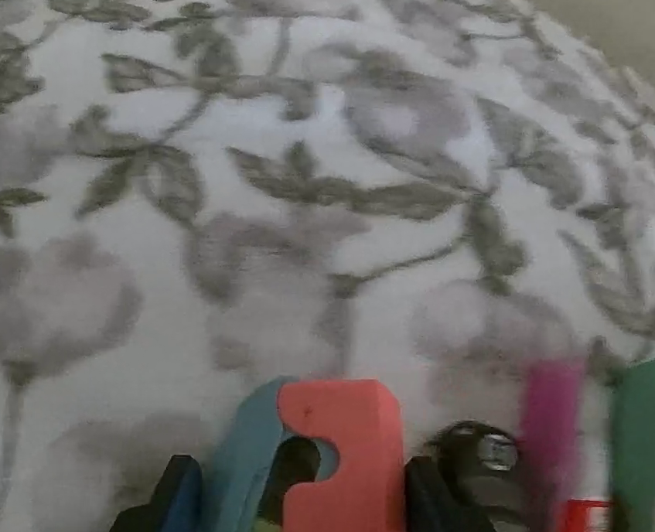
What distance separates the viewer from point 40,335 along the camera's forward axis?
0.12 meters

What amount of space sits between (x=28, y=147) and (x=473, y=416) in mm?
179

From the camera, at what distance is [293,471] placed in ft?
0.35

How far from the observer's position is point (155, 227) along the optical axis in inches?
5.72

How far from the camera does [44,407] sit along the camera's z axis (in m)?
0.11

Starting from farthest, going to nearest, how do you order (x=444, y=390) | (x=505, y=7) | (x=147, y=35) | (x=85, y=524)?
(x=505, y=7) > (x=147, y=35) > (x=444, y=390) > (x=85, y=524)

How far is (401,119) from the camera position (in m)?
0.18

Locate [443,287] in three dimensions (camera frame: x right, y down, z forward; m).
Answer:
(0.041, 0.007, 0.165)

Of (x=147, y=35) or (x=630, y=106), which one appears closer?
(x=147, y=35)

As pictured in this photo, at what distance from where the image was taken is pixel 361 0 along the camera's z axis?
0.23m

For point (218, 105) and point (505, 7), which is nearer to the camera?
point (218, 105)

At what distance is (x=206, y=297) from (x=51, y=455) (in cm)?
6.6

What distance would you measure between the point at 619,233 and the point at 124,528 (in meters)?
0.24

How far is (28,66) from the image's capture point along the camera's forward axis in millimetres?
162

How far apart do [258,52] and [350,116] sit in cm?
5.3

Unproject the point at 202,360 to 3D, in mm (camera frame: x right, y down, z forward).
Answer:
(-36, 27, 132)

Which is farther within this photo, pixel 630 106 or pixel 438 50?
pixel 630 106

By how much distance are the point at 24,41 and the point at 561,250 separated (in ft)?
0.84

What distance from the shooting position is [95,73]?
0.548 ft

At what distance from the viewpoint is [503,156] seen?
198 mm

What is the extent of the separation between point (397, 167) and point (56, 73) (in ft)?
0.47

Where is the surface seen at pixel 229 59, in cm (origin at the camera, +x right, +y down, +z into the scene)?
(-4.0, -8.9, 18.6)

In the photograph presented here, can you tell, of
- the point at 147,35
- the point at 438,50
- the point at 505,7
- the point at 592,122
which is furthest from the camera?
the point at 505,7
